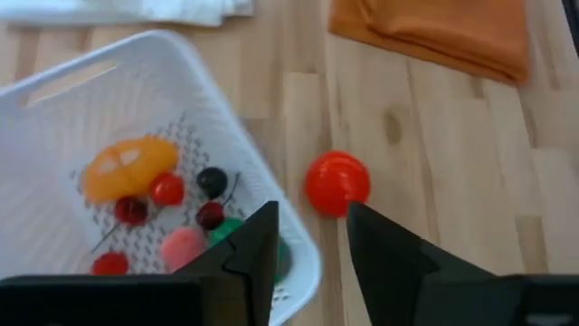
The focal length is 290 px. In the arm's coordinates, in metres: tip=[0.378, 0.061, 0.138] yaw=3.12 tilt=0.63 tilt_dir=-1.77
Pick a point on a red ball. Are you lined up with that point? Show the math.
Red ball: at (336, 186)
Where the gripper would land, going straight down: (295, 228)
Offset right in the picture ~ 0.040 m
Offset up in the picture ~ 0.036 m
Picture right, in the arm's axes = (cos(yaw), sin(yaw)) = (cos(3.12), sin(3.12)) = (-1.000, 0.022)
Picture up, in the arm's axes = (-sin(yaw), cos(yaw)) = (-0.022, -1.000)
Move = offset right * picture right + offset up * picture up = 0.040 * (-1.000, 0.022) + 0.036 * (-0.022, -1.000) = (-0.041, -0.035) m
Target = tip + move = (0.378, 0.061) + (-0.041, -0.035) = (0.337, 0.026) m
Distance to move = sqrt((-0.041)**2 + (-0.035)**2) = 0.054 m
Lined up (within 0.02 m)? 0.054 >= 0.02, so no
